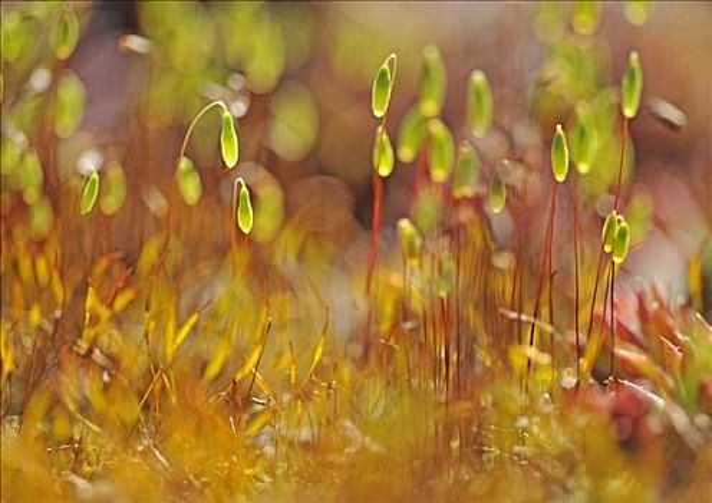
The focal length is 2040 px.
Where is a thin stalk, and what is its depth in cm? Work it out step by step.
Pixel: (613, 266)
Endpoints: (610, 372), (625, 117)
Apparent size = √((625 − 610)² + (372 − 117)²) = 255 px
True size ≈ 1.2 cm
Depth = focal length × true size ÷ apparent size = 2040 × 1.2 ÷ 255 = 9.6 cm
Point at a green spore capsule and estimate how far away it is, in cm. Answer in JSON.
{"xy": [432, 82], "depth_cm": 10.1}
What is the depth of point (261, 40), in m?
0.120
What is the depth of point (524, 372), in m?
0.096
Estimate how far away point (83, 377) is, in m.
0.102
